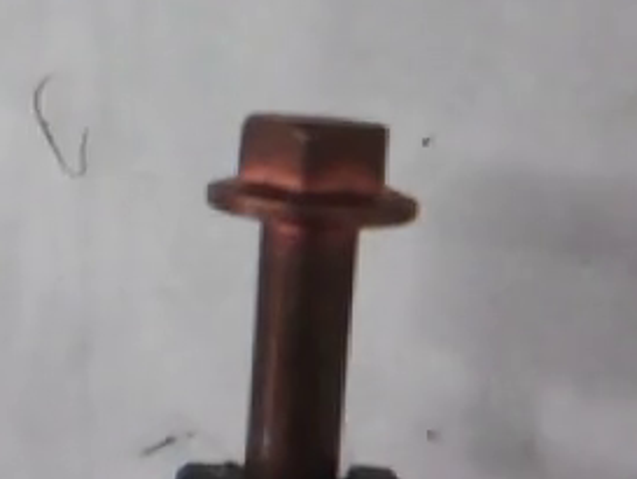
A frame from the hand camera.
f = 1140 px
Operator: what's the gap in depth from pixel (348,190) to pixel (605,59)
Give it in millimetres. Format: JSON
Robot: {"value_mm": 45}
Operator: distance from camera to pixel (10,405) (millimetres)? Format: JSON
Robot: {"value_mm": 188}
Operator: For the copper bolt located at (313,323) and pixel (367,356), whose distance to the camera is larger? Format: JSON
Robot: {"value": "pixel (367,356)"}
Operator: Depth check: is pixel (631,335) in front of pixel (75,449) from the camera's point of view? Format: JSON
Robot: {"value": true}
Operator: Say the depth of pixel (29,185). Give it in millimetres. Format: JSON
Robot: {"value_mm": 181}
